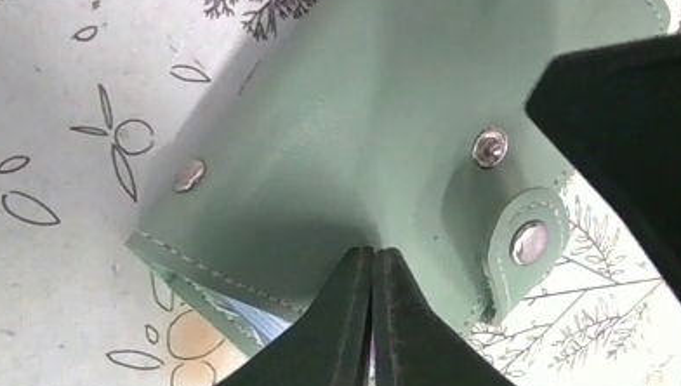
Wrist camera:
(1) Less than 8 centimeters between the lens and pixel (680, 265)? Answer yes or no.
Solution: no
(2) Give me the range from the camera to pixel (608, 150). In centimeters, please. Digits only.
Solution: 11.6
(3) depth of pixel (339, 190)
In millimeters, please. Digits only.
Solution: 139
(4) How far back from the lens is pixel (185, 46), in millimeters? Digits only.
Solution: 134
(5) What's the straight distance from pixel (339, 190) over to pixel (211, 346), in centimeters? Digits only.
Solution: 4.3
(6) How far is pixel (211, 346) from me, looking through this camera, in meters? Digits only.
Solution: 0.152
